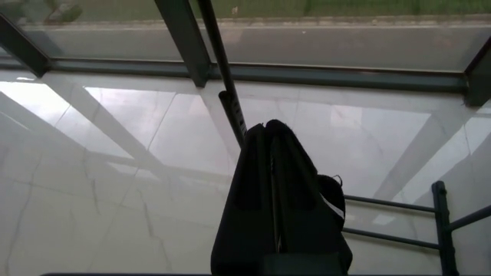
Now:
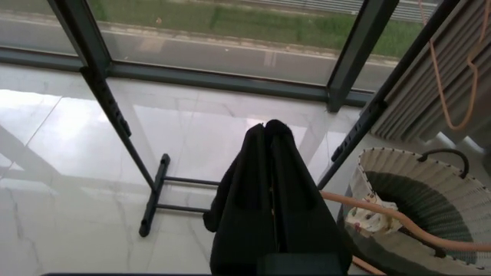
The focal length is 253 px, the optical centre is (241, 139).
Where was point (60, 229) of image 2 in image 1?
[182, 230]
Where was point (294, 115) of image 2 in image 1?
[416, 111]
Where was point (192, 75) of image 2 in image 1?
[291, 72]
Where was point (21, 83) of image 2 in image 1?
[139, 91]
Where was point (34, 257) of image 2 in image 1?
[165, 254]
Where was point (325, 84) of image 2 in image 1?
[462, 70]
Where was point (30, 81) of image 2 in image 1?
[145, 89]
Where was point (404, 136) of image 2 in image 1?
out of view
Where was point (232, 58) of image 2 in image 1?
[338, 50]
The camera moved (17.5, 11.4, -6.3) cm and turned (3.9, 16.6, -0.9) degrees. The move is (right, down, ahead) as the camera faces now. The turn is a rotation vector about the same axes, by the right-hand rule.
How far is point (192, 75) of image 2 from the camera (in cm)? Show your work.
Same point in image 1: (291, 72)
Lens distortion: small
Without the rotation = (291, 72) rotated by (-3.9, -16.6, 0.9) degrees = (218, 91)
Disparity in x = 218 - 192 = 26 px
Pixels from centre = 218 - 241 = -23 px
Depth = (focal length × move right - pixels from centre × move ahead) / disparity = (253 × 17.5 - (-23) × (-6.3)) / 26 = (4427.5 - 144.9) / 26 = 4282.6 / 26 = 164.7 cm
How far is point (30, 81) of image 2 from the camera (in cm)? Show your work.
Same point in image 1: (145, 89)
Lens distortion: small
Without the rotation = (145, 89) rotated by (-3.9, -16.6, 0.9) degrees = (51, 97)
Disparity in x = 51 - 30 = 21 px
Pixels from centre = 51 - 241 = -190 px
Depth = (focal length × move right - pixels from centre × move ahead) / disparity = (253 × 17.5 - (-190) × (-6.3)) / 21 = (4427.5 - 1197) / 21 = 3230.5 / 21 = 153.8 cm
